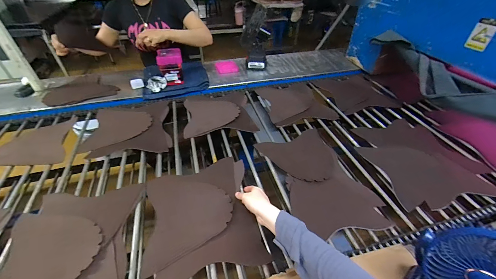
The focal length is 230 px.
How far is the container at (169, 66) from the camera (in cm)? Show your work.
Opposite edges: (169, 48), (169, 85)
Physical size ≈ 18.1 cm
Size in pixels = 85 - 48 = 37 px
Distance from the camera = focal length * physical size / size in pixels = 230 * 18.1 / 37 = 112.5 cm
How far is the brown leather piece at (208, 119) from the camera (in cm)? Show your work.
Opposite edges: (185, 107), (239, 107)
Physical size ≈ 22.8 cm
Size in pixels = 239 - 185 = 54 px
Distance from the camera = focal length * physical size / size in pixels = 230 * 22.8 / 54 = 97.1 cm
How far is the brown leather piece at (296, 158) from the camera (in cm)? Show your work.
Opposite edges: (259, 151), (334, 151)
Physical size ≈ 25.6 cm
Size in pixels = 334 - 259 = 75 px
Distance from the camera = focal length * physical size / size in pixels = 230 * 25.6 / 75 = 78.5 cm
